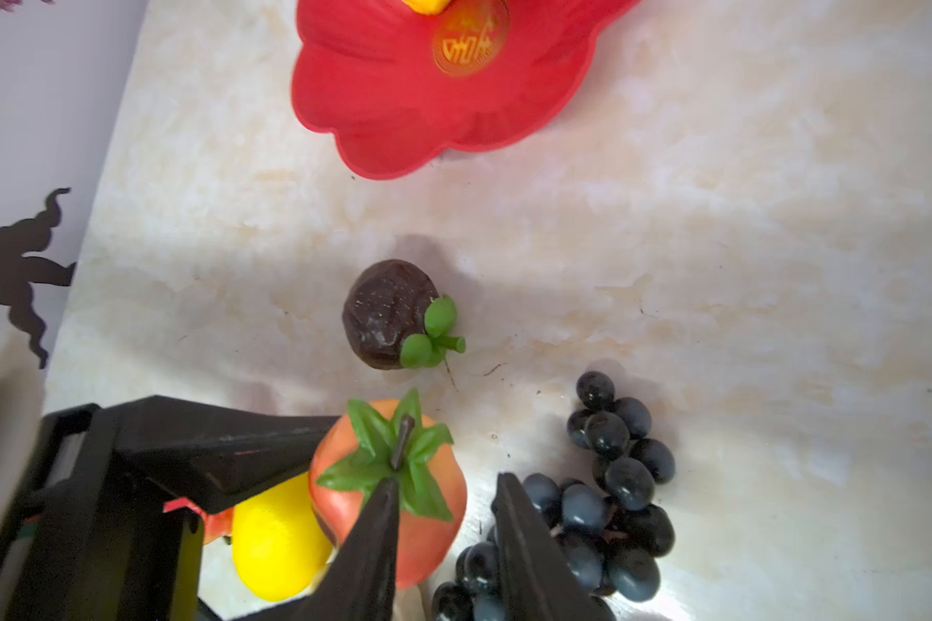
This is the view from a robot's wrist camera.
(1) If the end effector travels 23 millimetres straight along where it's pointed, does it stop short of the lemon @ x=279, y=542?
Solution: Yes
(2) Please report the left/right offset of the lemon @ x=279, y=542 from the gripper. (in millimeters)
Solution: Left: 92 millimetres
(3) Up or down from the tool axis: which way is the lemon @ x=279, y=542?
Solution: Down
